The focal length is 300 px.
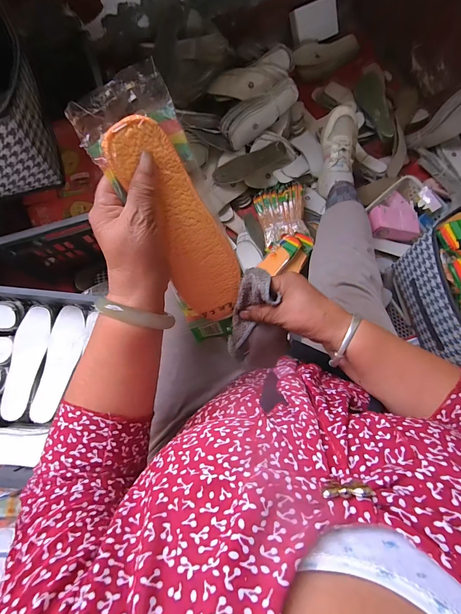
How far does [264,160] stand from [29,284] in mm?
742

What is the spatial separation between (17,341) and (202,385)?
1.501 ft

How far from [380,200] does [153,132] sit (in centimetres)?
77.9

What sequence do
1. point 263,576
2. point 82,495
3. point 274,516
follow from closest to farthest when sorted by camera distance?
1. point 263,576
2. point 274,516
3. point 82,495

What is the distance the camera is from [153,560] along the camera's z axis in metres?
0.171

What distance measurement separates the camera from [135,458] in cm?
29.0

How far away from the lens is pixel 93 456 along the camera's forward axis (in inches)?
10.42

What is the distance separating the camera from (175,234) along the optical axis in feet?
0.974

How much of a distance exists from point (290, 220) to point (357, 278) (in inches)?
13.56

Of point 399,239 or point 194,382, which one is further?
point 399,239

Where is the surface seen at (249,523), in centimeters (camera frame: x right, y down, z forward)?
(1.1, 12.4, 17.3)

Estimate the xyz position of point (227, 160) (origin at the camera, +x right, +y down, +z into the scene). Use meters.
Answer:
(-0.009, -0.417, 0.859)

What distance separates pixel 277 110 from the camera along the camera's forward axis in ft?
2.802

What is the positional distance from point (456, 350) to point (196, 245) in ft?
1.767

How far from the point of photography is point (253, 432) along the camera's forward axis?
24.1cm

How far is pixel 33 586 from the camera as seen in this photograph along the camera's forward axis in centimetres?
18.0

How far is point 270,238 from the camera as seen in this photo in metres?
0.842

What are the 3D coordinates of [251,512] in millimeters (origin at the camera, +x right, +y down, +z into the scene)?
(12, 121, 177)

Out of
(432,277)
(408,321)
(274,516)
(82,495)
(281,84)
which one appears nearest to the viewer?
(274,516)

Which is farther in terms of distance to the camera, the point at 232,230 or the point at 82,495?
the point at 232,230

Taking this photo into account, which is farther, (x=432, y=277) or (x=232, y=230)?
(x=232, y=230)

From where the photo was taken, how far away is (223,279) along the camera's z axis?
0.335m

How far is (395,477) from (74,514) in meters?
0.229
